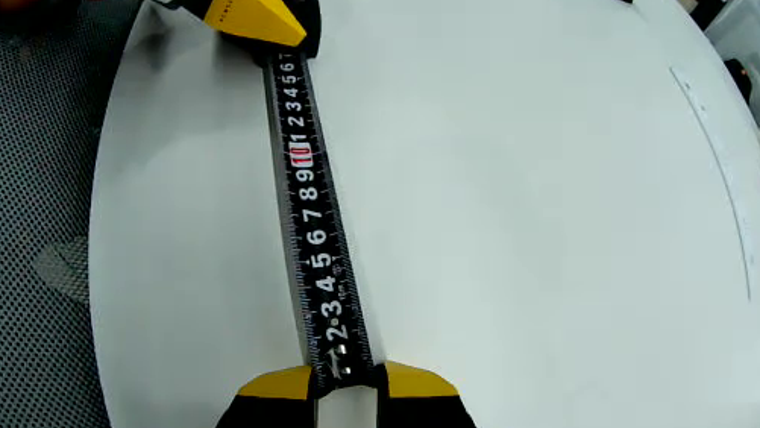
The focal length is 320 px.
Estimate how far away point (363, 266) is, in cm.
14.2
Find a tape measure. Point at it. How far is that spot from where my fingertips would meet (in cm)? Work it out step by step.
Where the fingertips would meet: pixel (357, 352), depth ~ 12.5 cm
Tape measure: pixel (316, 243), depth ~ 12.6 cm
Forward = object depth - fingertip depth = 12.6 - 12.5 = 0.1 cm
Right of the fingertips ~ -1.6 cm
Down from the fingertips ~ -4.7 cm
Total distance = sqrt(forward**2 + right**2 + down**2) = sqrt(0.1**2 + (-1.6)**2 + (-4.7)**2) = 5.0 cm
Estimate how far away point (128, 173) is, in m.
0.156
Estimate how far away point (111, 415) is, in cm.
11.1
